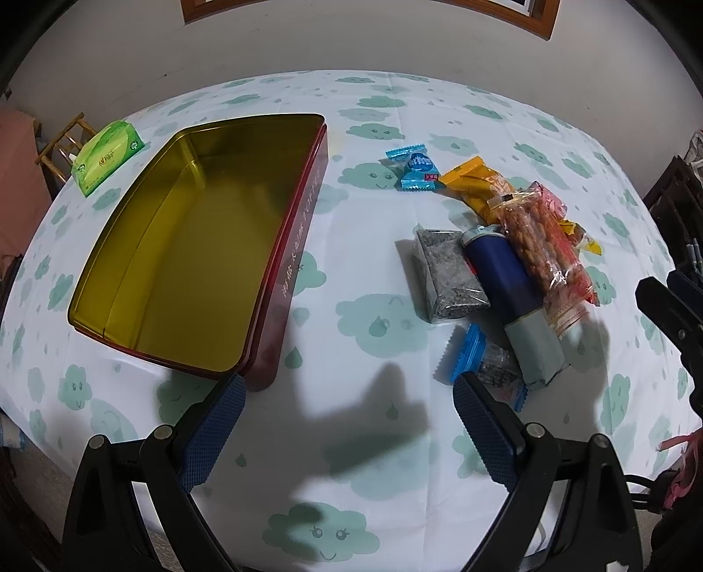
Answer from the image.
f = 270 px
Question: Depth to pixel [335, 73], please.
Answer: Approx. 15.3in.

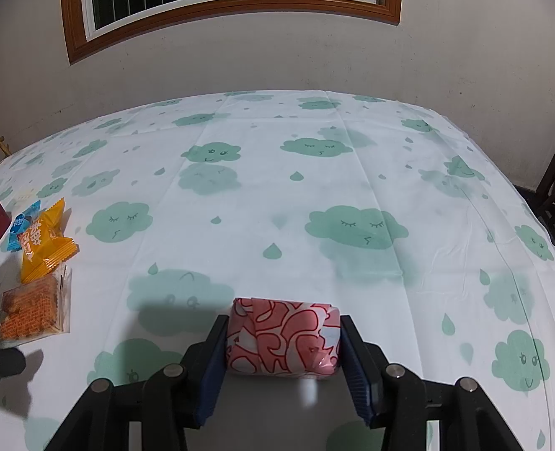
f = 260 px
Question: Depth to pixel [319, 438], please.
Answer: Approx. 3.2in.

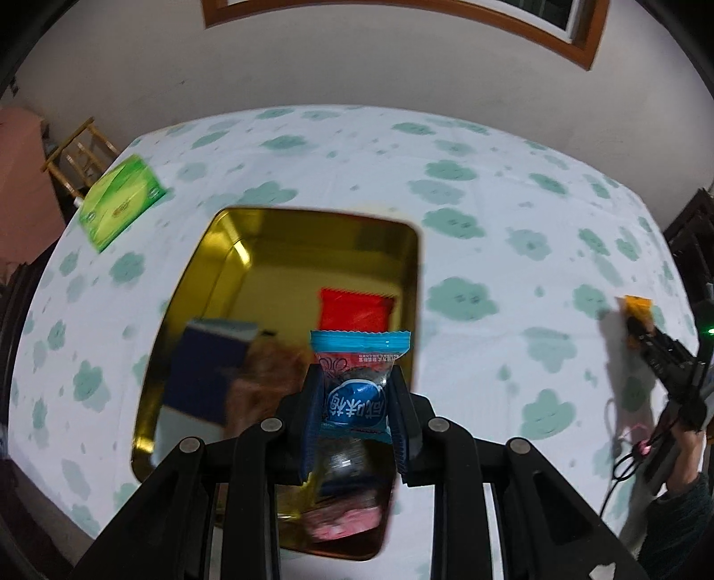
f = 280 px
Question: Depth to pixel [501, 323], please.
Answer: Approx. 8.7in.

